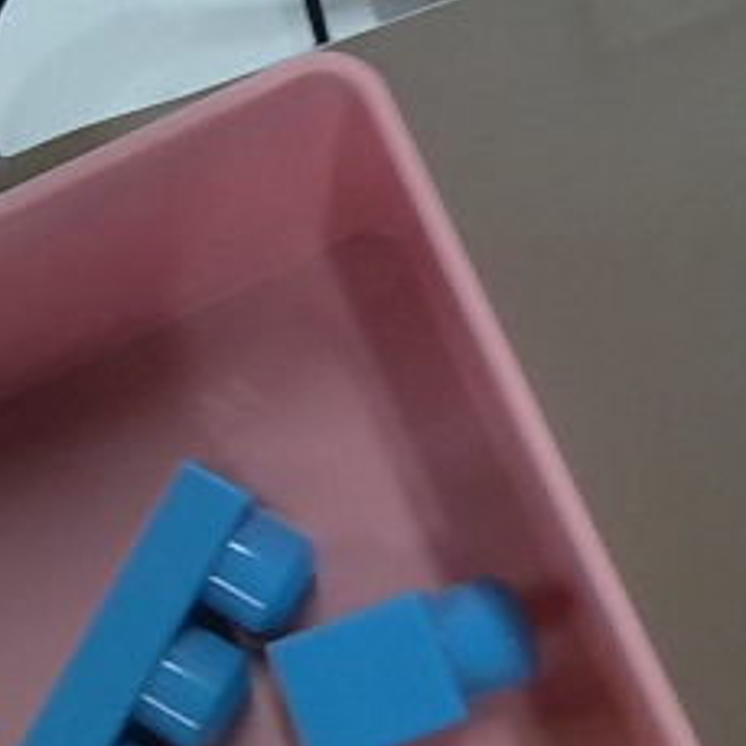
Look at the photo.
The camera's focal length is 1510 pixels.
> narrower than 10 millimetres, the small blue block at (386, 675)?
No.
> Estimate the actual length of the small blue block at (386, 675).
57 millimetres.
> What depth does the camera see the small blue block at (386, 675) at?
344 millimetres.
